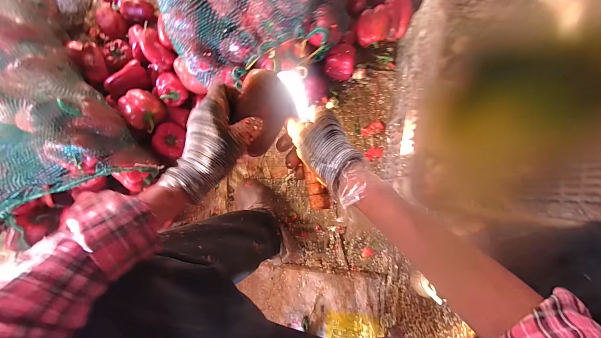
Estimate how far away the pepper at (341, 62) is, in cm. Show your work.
Edge pixels: (340, 43), (340, 81)
Actual span ≈ 11.1 cm
Span in pixels = 81 - 43 = 38 px
Focal length ≈ 260 px
Distance = focal length · actual span / span in pixels = 260 · 11.1 / 38 = 75.9 cm
